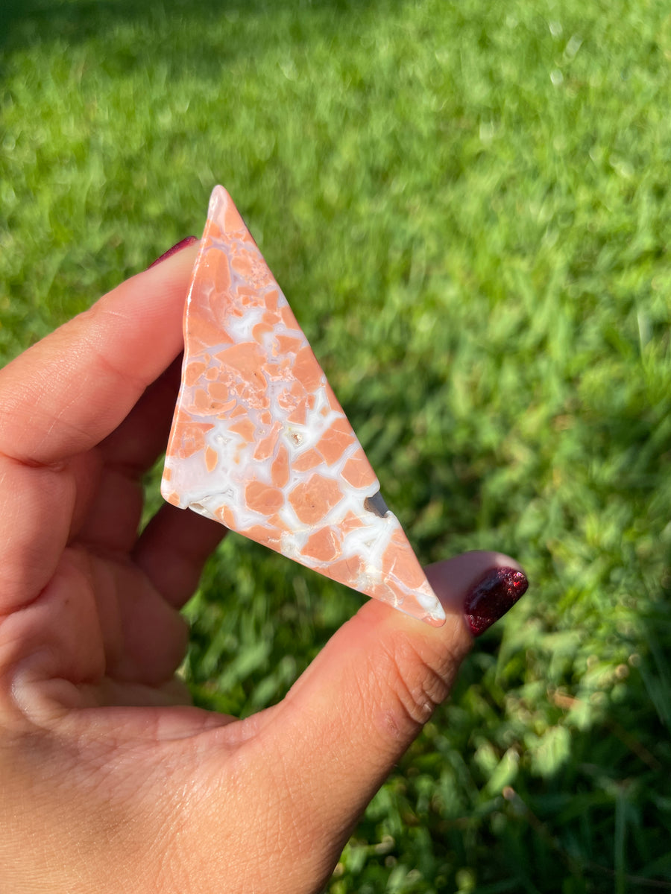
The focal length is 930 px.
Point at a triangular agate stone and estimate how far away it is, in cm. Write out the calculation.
Location: (276, 433)
Edge pixels: (211, 197), (429, 622)
Span in pixels = sqrt((429 - 211)^2 + (622 - 197)^2) = 478 px
Actual span: about 7.3 cm
Distance = focal length * actual span / span in pixels = 930 * 7.3 / 478 = 14.2 cm
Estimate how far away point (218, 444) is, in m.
0.141
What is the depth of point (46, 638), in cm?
14.5
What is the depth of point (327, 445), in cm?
14.3
